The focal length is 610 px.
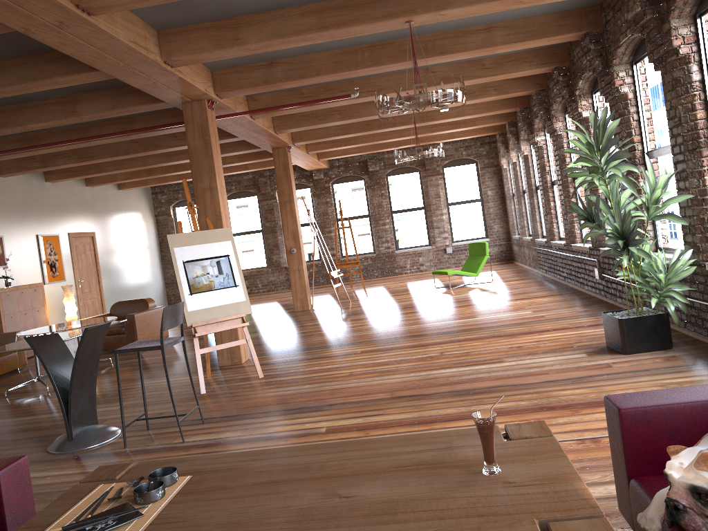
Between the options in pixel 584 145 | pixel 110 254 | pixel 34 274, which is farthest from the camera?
pixel 110 254

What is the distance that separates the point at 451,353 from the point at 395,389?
1229 millimetres

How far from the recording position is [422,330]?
7667 mm

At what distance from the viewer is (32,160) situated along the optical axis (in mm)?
10386

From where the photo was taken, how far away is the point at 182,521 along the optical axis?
1.83m

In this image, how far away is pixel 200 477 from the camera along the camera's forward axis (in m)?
2.16

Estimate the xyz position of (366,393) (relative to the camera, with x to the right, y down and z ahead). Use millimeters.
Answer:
(100, 1291, 5071)

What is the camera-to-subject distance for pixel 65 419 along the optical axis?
15.2 feet

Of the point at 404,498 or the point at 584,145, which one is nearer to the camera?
the point at 404,498

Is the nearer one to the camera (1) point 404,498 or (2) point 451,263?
(1) point 404,498

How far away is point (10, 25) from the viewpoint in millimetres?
4244

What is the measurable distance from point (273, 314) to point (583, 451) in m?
8.66

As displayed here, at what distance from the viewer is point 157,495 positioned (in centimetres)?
199

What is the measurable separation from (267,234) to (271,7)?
11352 mm

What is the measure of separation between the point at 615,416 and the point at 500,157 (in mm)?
13591

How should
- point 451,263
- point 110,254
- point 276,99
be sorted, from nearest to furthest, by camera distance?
1. point 276,99
2. point 110,254
3. point 451,263

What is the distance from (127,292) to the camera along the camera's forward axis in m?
14.6

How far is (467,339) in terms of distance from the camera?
263 inches

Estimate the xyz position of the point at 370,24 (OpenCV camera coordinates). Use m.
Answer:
(0.15, -1.87, 5.39)

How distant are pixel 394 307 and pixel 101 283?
7.04m

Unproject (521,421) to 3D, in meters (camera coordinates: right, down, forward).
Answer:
(1.06, 1.17, 3.88)

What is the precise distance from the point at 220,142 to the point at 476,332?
18.1 ft

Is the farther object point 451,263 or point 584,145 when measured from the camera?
point 451,263
